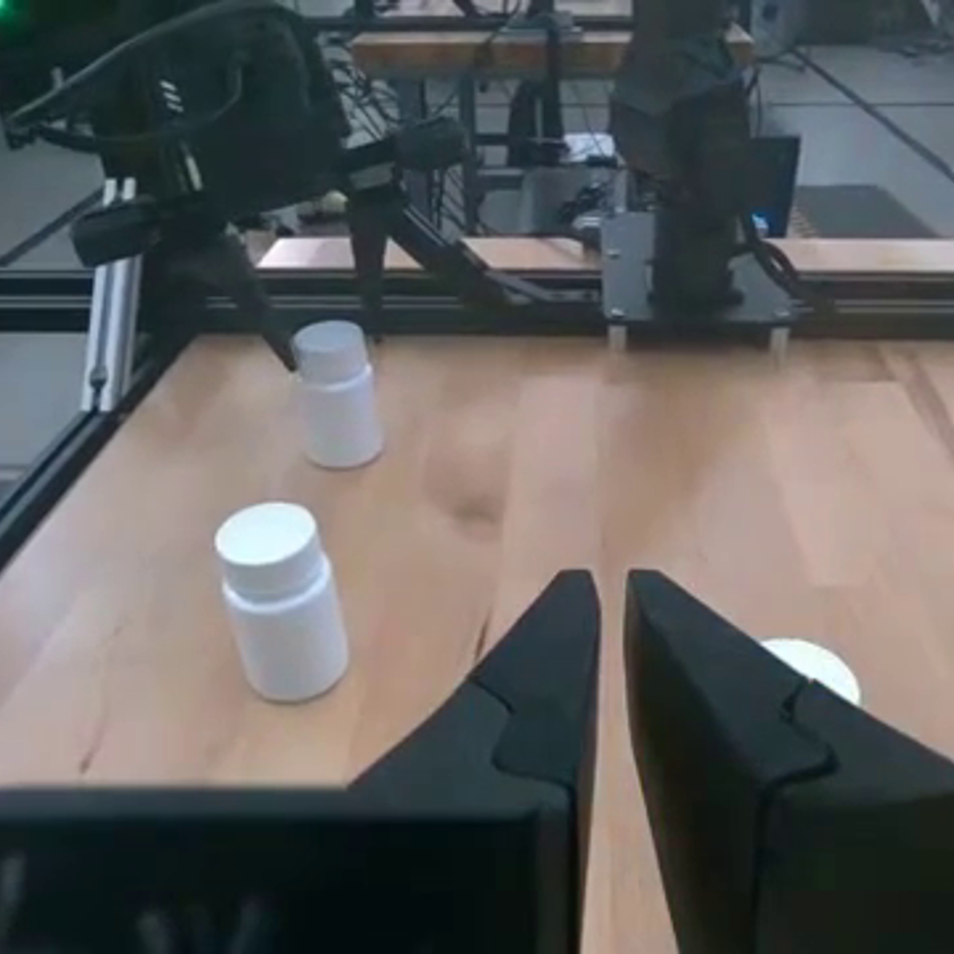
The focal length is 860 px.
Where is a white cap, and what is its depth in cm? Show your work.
Location: (268, 552)
Edge pixels: (220, 563), (317, 539)
Apparent size = √((317 − 220)² + (563 − 539)²) = 100 px
Physical size ≈ 3.4 cm
Distance = focal length × physical size ÷ apparent size = 860 × 3.4 ÷ 100 = 29.2 cm
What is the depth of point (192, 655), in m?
0.36
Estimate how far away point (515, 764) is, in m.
0.06
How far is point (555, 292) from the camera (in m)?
0.60
